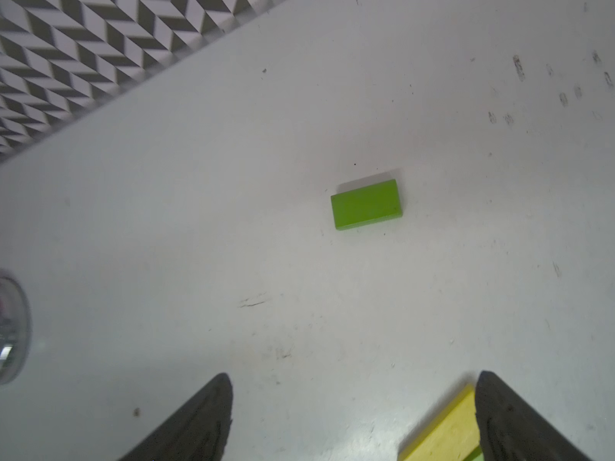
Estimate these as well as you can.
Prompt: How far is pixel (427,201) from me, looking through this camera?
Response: Approximately 0.211 meters

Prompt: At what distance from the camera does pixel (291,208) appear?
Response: Approximately 0.259 meters

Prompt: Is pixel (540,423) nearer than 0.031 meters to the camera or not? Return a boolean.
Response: False

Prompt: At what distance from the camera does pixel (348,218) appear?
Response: Approximately 0.219 meters

